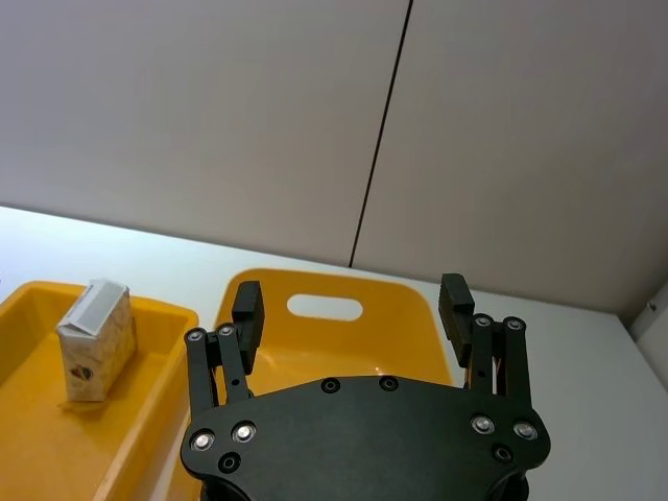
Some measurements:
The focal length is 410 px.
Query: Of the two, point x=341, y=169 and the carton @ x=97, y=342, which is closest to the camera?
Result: The carton @ x=97, y=342 is closer.
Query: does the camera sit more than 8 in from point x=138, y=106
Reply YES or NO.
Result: YES
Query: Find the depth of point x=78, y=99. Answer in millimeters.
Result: I'd say 509 mm.
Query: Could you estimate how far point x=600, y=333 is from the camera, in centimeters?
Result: That's 59.5 cm.
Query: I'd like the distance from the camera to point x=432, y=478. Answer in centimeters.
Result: 9.5 cm or so.
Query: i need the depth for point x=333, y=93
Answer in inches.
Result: 18.4 in, roughly.
